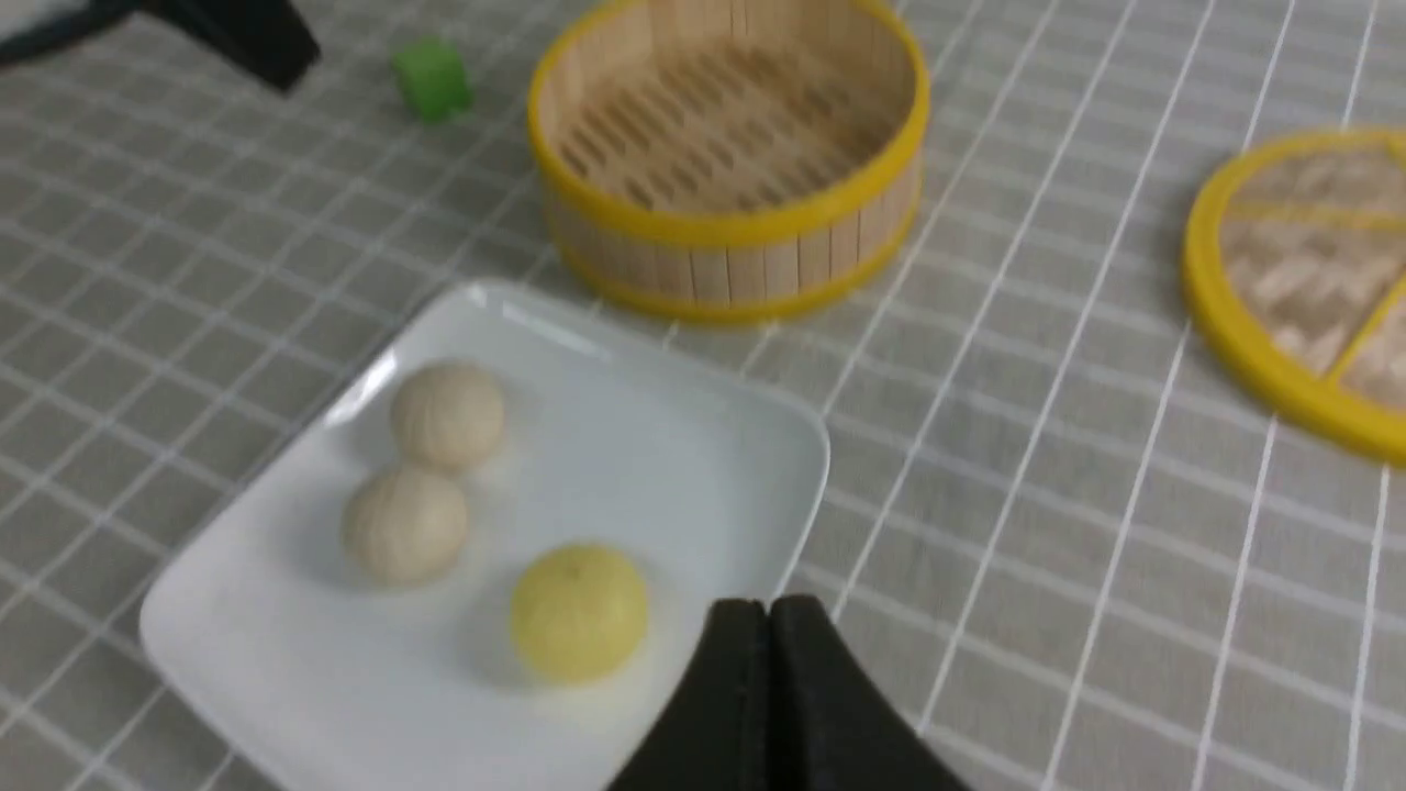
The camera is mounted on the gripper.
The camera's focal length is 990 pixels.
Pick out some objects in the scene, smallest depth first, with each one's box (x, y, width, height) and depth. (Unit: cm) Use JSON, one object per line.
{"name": "yellow-green ball", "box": [510, 544, 138, 140], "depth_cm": 37.8}
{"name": "beige ball", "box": [342, 467, 127, 120], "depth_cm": 42.0}
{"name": "beige ball", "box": [390, 361, 115, 114], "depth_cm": 45.3}
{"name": "white tray", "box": [141, 283, 688, 508], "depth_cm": 46.8}
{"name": "round yellow woven tray", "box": [1184, 129, 222, 335], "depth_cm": 50.3}
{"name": "round bamboo basket", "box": [528, 0, 402, 322], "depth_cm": 57.7}
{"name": "green block", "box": [393, 37, 80, 86], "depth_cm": 66.4}

